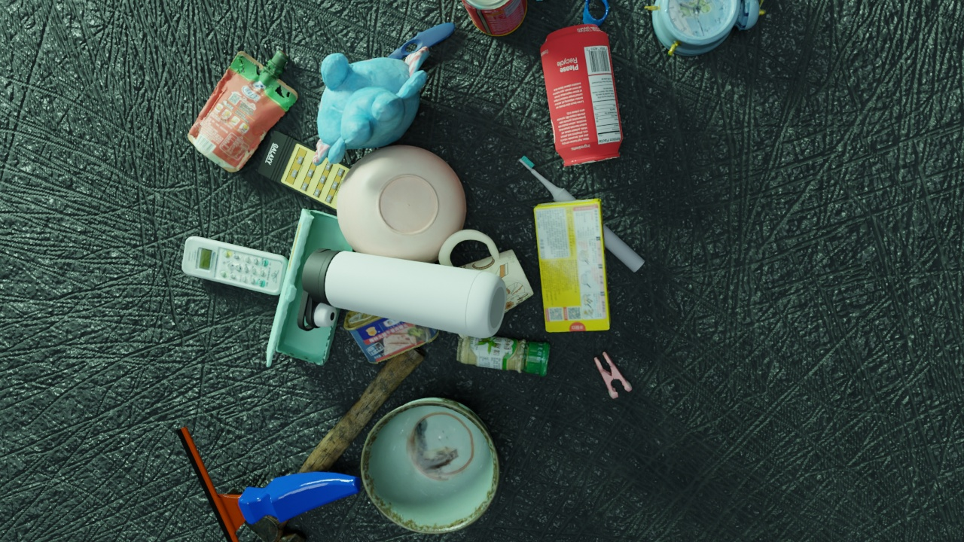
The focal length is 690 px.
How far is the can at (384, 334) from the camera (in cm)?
82.5
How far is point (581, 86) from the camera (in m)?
0.725
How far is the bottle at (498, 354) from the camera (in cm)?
82.8
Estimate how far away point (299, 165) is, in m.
0.834
